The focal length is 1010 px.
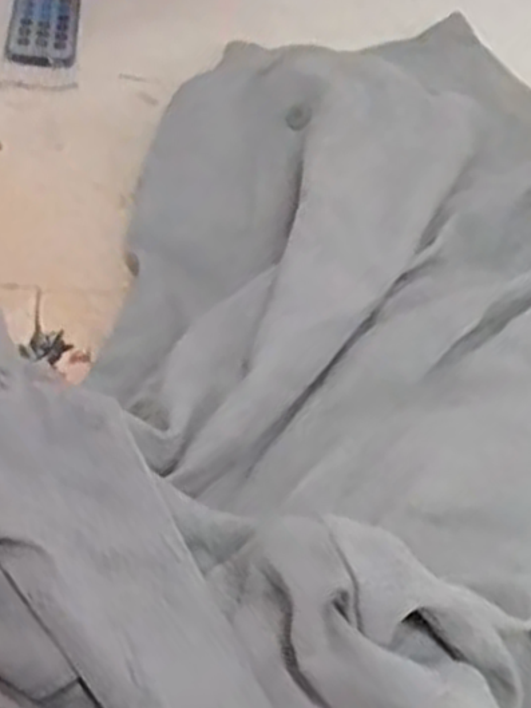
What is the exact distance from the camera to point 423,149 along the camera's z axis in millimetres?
507

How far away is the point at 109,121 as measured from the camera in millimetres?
552

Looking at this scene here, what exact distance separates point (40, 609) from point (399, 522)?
0.127 metres

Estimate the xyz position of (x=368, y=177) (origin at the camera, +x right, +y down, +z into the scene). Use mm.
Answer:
(47, -82, 468)

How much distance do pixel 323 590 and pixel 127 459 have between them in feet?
0.286

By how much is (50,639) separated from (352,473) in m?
0.123

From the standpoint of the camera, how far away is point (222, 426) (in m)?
0.385

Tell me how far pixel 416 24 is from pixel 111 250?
0.318m

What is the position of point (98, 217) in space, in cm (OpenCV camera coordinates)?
(-8.6, -7.0, 50.7)

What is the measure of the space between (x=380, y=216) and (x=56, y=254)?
0.508ft

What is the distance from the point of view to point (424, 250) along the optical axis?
466 millimetres

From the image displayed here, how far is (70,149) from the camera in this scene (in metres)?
0.534

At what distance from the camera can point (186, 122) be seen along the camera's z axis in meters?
0.511

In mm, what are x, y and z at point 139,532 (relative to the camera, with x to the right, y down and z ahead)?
(-42, 59, 339)

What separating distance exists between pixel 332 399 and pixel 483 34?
1.171ft

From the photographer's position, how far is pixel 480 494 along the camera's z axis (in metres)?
0.368

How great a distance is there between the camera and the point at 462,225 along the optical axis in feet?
1.553

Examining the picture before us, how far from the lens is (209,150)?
19.90 inches
